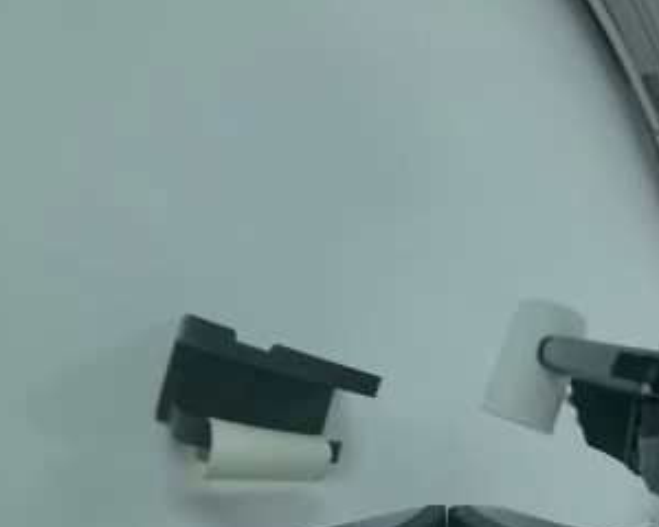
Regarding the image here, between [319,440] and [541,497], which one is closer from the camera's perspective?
[319,440]

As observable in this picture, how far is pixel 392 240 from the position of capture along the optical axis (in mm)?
419

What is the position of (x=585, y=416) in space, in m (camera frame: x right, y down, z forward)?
(0.221, 0.129, 0.211)

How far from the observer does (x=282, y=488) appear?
0.31m

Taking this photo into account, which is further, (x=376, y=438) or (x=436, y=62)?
(x=436, y=62)

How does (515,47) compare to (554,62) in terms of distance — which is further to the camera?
(554,62)

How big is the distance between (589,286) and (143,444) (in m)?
0.97

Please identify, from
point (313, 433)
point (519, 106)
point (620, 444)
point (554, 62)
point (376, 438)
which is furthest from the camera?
point (554, 62)

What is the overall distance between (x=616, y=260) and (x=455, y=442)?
35.69 inches

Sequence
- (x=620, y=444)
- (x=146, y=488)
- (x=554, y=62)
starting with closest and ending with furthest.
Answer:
(x=620, y=444), (x=146, y=488), (x=554, y=62)

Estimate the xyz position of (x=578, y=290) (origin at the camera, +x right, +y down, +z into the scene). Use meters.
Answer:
(0.607, 0.042, 0.670)

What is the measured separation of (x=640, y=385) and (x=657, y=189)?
6.979 ft

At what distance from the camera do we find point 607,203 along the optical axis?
2.746 feet

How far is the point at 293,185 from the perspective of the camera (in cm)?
36.9

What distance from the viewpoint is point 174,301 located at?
302 mm

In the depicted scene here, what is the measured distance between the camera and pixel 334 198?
0.39m

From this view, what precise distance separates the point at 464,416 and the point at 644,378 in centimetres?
33.5

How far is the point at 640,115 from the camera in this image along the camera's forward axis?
1272 millimetres

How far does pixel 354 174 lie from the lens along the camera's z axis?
40.6 cm

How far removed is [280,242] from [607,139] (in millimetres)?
1215

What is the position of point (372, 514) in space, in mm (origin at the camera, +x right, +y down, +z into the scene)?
(37, 319, 348)

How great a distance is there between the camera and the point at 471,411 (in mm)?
450

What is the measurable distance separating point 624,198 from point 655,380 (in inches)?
48.08
